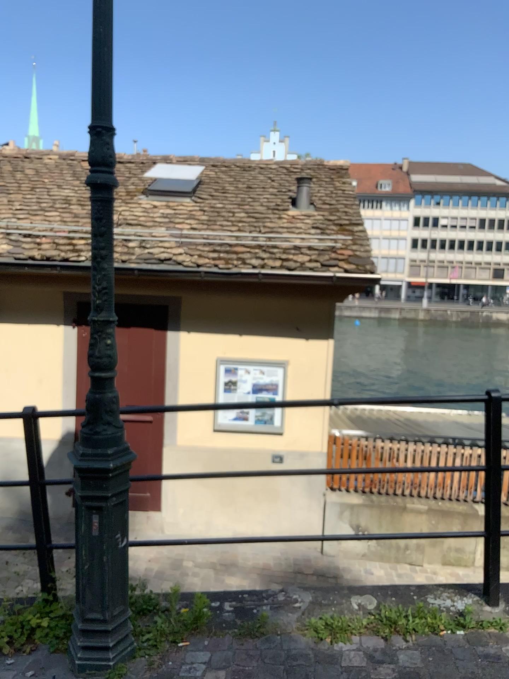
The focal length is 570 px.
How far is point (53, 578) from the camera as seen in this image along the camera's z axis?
2646mm

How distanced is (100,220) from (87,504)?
41.4 inches

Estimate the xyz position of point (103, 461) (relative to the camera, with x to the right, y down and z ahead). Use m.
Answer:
(-0.57, 0.47, 2.16)

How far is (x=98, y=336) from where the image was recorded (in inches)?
83.0

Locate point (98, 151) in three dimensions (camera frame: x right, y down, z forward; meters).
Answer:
(-0.56, -0.66, 2.03)

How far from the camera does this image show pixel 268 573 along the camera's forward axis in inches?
112

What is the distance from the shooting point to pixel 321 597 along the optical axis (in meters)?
2.64

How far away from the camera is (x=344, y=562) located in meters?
2.89

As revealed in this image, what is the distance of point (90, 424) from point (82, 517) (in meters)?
0.36

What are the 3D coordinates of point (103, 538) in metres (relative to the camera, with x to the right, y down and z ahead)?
(-0.58, 0.77, 2.20)

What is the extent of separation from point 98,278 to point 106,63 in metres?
0.72

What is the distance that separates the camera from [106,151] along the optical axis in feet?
6.46

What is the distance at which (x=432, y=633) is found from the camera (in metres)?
2.38

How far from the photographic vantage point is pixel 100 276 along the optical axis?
6.86 ft

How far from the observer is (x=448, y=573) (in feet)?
9.05

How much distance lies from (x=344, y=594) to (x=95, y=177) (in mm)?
2095

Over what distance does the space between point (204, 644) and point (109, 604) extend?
448 millimetres
